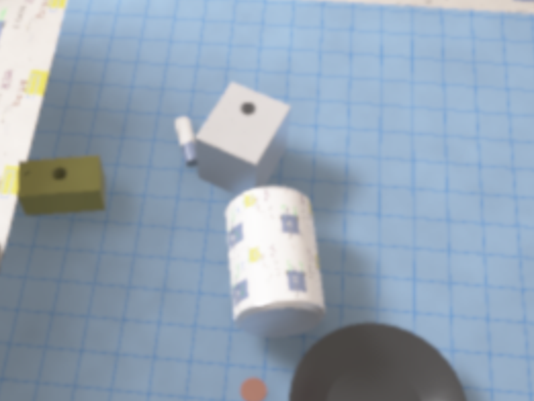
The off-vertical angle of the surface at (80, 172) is 90 degrees.
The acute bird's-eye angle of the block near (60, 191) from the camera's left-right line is 6 degrees.
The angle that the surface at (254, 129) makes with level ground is 0 degrees.
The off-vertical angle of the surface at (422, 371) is 59 degrees.
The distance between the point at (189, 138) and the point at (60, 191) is 14 centimetres.
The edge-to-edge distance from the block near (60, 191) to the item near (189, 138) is 8 centimetres.
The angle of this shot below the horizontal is 60 degrees.
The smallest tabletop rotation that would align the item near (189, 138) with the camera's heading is 18 degrees.
